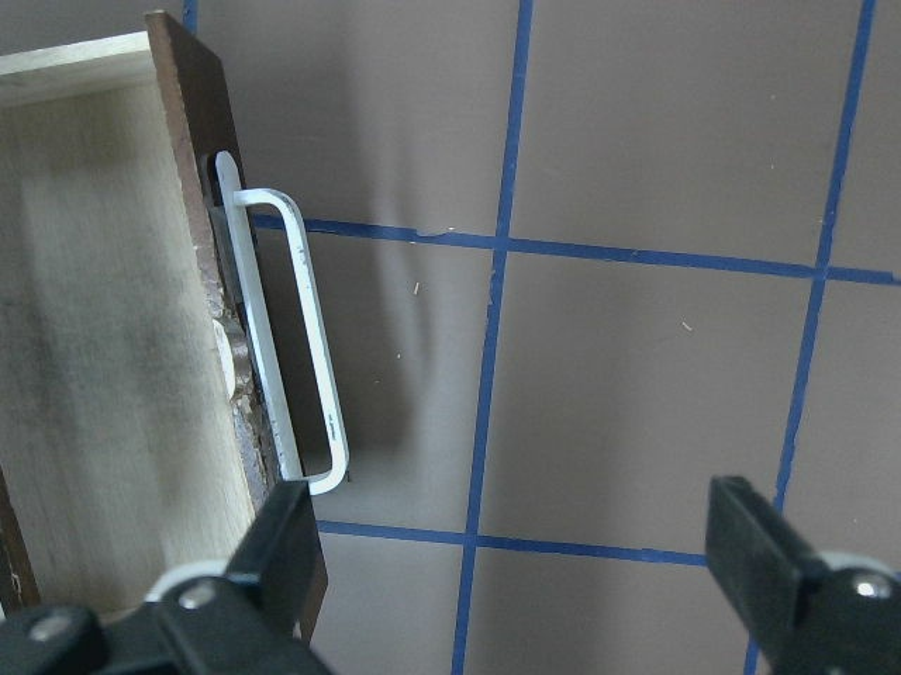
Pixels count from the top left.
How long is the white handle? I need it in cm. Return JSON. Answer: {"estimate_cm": 16.4}
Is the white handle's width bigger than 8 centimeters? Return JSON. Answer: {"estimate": false}
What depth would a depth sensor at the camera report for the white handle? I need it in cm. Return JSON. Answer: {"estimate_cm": 33.3}
